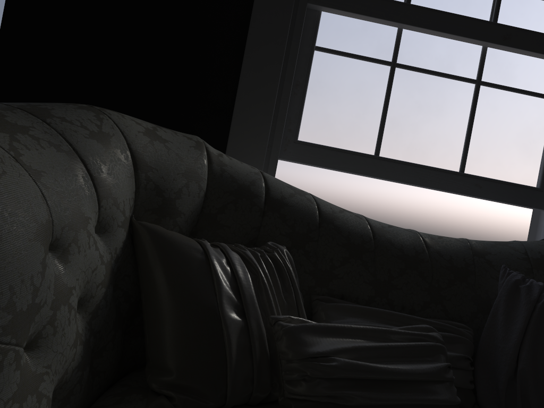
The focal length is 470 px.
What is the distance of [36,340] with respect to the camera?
0.78 m

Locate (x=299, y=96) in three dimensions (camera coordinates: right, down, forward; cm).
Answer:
(13, -55, 221)

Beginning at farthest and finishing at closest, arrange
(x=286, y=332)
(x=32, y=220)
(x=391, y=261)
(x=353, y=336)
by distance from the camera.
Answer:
(x=391, y=261), (x=353, y=336), (x=286, y=332), (x=32, y=220)

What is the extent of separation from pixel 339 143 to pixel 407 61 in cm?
52

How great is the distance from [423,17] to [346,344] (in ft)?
5.62

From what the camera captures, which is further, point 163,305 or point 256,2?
point 256,2

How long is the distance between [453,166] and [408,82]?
1.52ft

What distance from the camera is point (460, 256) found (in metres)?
1.69

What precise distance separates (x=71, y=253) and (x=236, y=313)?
1.39 ft

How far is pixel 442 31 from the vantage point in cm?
220

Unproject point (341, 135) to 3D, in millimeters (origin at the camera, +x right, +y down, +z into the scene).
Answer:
(335, -372, 2256)

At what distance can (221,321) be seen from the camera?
1.11 meters

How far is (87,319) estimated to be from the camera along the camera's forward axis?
100cm

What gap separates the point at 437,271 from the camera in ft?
5.38

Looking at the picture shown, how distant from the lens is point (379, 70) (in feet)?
7.43

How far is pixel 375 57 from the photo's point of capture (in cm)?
226

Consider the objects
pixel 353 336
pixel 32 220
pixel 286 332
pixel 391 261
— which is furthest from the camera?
pixel 391 261

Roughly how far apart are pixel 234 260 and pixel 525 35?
1.89 m

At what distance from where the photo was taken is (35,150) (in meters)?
0.90

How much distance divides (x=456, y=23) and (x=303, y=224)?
4.43 feet

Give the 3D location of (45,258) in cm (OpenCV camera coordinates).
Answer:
(-38, 8, 79)

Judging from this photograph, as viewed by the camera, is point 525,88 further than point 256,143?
Yes

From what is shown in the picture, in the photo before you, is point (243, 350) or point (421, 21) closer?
point (243, 350)
